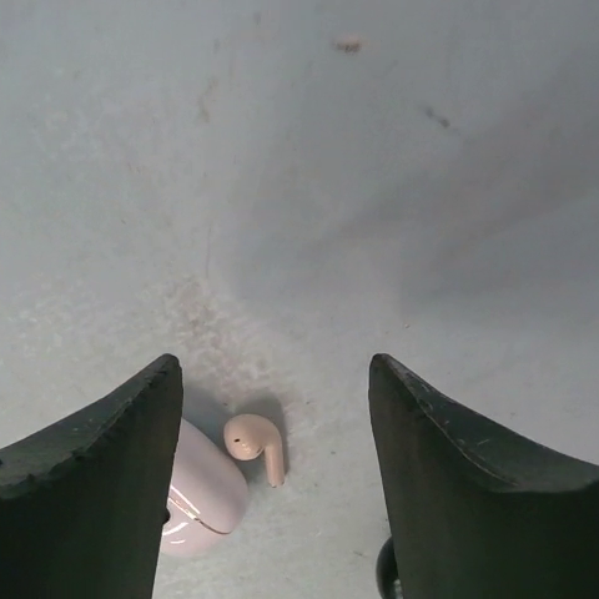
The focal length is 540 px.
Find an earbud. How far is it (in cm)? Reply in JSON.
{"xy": [250, 431], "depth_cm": 18.4}
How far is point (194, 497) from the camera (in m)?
0.175
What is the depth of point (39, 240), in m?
0.178
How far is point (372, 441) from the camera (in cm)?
18.3
